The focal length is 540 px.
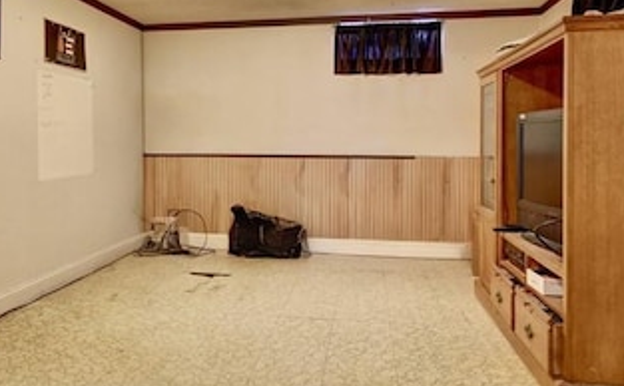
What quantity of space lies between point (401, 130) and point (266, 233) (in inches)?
65.9

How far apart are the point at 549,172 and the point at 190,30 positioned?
12.9 feet

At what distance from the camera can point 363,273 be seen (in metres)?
4.64

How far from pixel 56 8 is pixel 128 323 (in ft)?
7.96

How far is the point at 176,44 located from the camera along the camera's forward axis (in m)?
5.50

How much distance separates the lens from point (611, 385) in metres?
2.36

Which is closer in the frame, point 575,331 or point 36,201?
point 575,331

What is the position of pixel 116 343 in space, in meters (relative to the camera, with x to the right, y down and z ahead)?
(-1.10, 0.83, 2.91)

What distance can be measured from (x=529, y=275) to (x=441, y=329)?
2.32 ft

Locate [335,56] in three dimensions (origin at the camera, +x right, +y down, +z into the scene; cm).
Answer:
(21, -137, 535)

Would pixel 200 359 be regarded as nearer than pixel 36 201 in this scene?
Yes

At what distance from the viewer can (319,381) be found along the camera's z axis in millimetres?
2545

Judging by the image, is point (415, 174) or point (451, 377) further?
point (415, 174)

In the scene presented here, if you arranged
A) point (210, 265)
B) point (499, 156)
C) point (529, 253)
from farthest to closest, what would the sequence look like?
point (210, 265) → point (499, 156) → point (529, 253)

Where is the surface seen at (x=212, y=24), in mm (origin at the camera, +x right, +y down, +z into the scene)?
(-1052, -1747, 5413)

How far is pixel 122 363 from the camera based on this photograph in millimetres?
2654

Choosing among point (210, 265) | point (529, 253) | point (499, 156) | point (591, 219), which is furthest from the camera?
point (210, 265)

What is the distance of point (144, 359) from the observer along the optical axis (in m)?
2.71

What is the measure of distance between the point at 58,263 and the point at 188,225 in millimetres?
1787

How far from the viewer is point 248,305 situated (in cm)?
368

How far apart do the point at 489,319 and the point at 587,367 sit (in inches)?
44.9

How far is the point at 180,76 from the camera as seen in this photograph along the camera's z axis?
552 centimetres

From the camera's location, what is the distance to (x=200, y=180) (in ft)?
18.3
